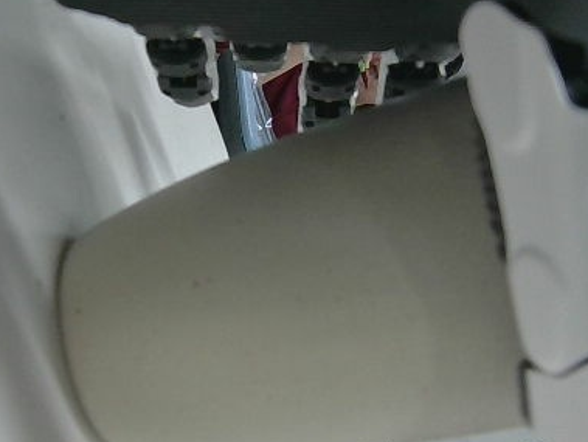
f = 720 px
[INFO] closest to lens, point <503, 76> or point <24, 343>: point <503, 76>
[INFO] point <514, 93> camera depth (cm): 7.9
[INFO] sensor-to-point <315, 329> distance (cm): 12.0
[INFO] d(point <359, 0>, point <24, 343>) (cm): 8.9
[INFO] measured distance point <491, 115> to point <503, 76> (cm): 0.5
[INFO] depth at point <491, 115> (cm): 8.3
[INFO] camera range to point <559, 13> (cm): 7.0
